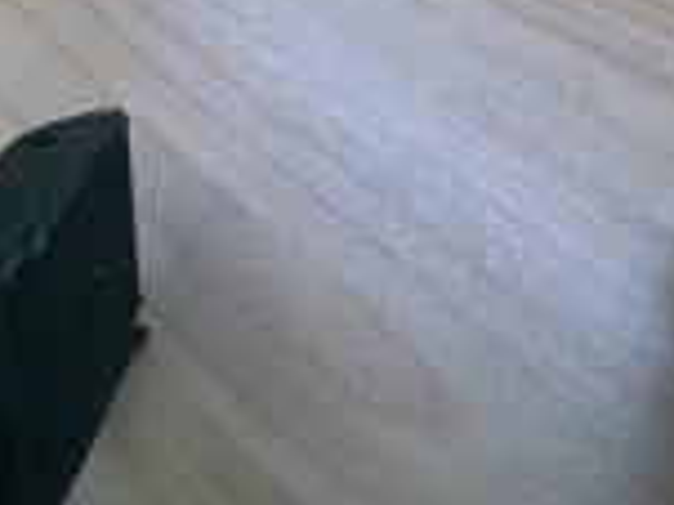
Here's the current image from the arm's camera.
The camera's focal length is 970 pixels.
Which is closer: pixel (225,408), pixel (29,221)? Pixel (29,221).
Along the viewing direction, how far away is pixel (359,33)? 12.0 centimeters.
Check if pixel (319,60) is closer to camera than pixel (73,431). No.
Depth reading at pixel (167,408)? 10.2 centimeters.
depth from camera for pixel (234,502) 9.9 centimeters.
